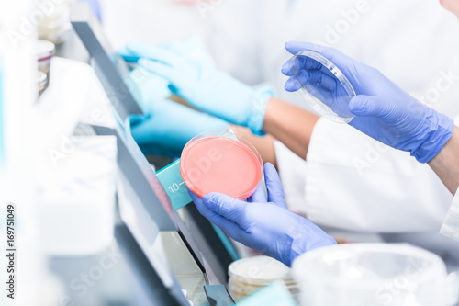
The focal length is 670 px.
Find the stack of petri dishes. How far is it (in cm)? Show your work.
Position in the image: (258, 276)
Edges: (229, 277), (291, 276)
Size in pixels = √((291 - 229)² + (277 - 276)²) = 62 px
Actual size ≈ 7.6 cm
Depth = focal length × actual size / size in pixels = 670 × 7.6 / 62 = 82.1 cm
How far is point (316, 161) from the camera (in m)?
0.968
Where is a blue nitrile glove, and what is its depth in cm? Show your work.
Position in the image: (379, 104)
Edges: (285, 45), (443, 144)
Size in pixels = √((443 - 285)² + (144 - 45)²) = 186 px
Actual size ≈ 23.3 cm
Depth = focal length × actual size / size in pixels = 670 × 23.3 / 186 = 83.9 cm
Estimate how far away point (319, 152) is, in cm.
96.7
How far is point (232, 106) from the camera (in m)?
0.978
